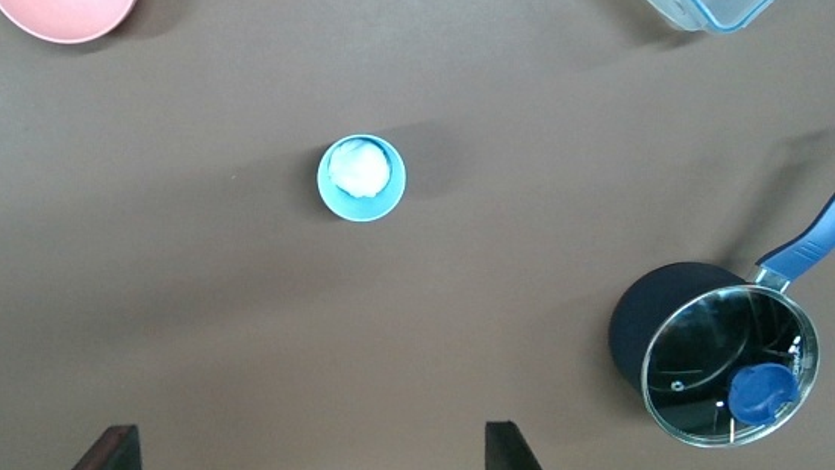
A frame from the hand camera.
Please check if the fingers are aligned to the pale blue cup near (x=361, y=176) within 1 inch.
No

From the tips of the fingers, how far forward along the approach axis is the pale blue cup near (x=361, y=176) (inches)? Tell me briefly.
16.3 inches.

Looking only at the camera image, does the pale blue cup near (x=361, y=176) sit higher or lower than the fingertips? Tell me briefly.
The pale blue cup near (x=361, y=176) is higher in the camera image.

